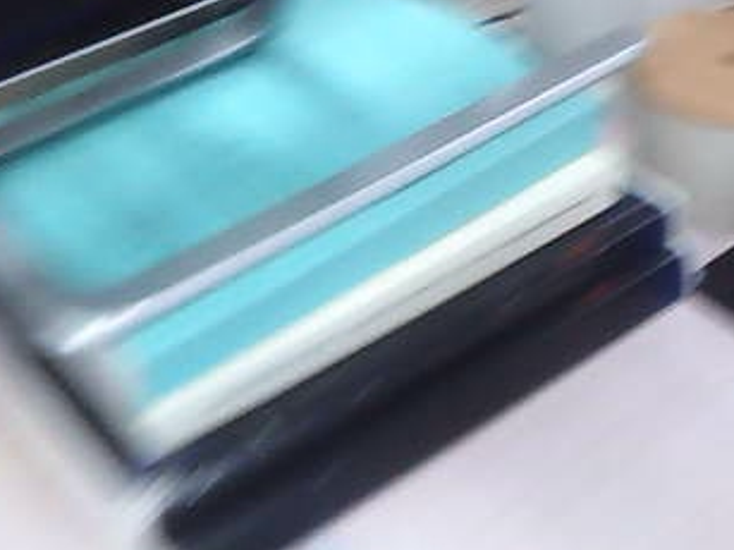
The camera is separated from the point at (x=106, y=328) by 14.7 inches.
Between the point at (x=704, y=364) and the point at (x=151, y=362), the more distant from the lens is the point at (x=704, y=364).
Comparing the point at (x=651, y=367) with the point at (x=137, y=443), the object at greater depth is the point at (x=651, y=367).
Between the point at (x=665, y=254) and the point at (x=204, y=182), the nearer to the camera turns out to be the point at (x=204, y=182).
